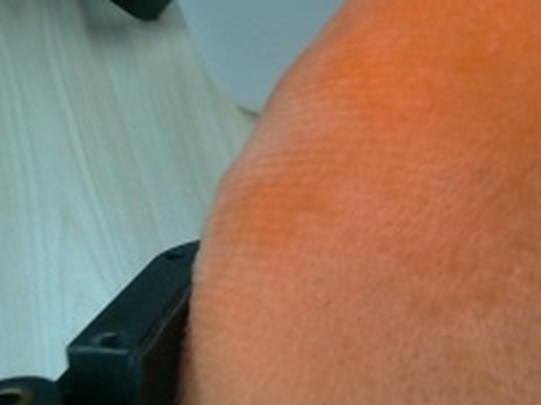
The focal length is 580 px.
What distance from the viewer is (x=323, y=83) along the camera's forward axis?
7.0cm

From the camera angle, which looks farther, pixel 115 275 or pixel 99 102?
pixel 99 102

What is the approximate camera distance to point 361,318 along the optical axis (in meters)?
0.062

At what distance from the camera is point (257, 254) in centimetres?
6.8

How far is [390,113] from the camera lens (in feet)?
0.210

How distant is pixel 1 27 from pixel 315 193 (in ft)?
1.087

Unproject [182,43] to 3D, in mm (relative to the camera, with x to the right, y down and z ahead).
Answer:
(-45, -84, 323)

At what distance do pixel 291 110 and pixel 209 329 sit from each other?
28mm

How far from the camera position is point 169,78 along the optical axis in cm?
31.3

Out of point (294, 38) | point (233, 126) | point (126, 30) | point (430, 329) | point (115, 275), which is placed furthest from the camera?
point (126, 30)

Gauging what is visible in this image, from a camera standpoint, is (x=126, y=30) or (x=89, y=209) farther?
(x=126, y=30)

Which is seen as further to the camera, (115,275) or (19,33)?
(19,33)

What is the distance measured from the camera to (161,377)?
71 mm

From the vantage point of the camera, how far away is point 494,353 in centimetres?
5.8

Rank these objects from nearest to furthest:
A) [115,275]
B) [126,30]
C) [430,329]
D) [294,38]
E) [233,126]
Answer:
[430,329]
[294,38]
[115,275]
[233,126]
[126,30]

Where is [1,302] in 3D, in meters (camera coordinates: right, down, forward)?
(-0.113, 0.043, 0.266)

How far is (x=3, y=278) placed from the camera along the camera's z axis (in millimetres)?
271

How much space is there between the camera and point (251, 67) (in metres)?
0.253

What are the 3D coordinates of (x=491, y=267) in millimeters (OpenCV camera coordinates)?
(23, 7, 59)
